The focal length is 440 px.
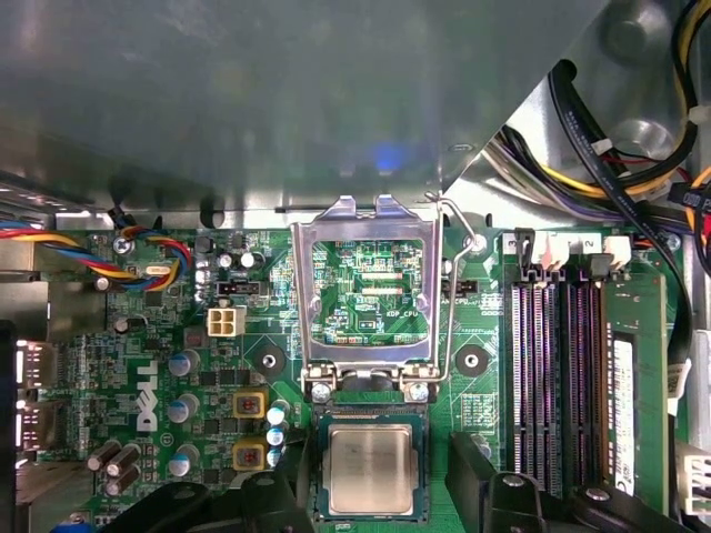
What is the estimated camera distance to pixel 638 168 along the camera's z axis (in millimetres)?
166

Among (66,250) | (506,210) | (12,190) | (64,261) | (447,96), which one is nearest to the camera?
(447,96)

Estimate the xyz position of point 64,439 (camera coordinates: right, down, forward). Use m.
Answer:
(-0.109, 0.063, 0.163)

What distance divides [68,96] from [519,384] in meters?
0.156

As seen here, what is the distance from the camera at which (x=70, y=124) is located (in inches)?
3.24

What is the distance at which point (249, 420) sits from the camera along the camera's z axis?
16.2cm

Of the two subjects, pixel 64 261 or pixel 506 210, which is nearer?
pixel 64 261

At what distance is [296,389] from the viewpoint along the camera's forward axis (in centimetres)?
16.4

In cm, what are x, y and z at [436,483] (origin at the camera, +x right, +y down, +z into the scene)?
(3.0, 7.8, 16.2)

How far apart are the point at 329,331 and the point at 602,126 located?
137mm

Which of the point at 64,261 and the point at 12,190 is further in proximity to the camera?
the point at 64,261

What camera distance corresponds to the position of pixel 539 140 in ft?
0.570

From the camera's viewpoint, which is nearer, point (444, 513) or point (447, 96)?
point (447, 96)

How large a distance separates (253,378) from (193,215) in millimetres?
68

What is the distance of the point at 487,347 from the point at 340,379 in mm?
56

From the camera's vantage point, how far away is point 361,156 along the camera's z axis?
0.338ft

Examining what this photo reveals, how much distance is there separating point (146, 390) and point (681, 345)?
7.64 inches

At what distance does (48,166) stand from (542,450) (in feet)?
0.586

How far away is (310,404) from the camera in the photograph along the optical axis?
16.3cm

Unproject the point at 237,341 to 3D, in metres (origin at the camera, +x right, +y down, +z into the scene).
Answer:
(-0.045, 0.026, 0.165)

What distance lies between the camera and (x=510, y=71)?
6.3 cm

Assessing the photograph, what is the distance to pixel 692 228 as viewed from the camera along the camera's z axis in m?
0.141

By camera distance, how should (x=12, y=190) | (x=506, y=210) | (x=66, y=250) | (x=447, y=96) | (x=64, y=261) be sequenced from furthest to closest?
(x=506, y=210)
(x=64, y=261)
(x=12, y=190)
(x=66, y=250)
(x=447, y=96)
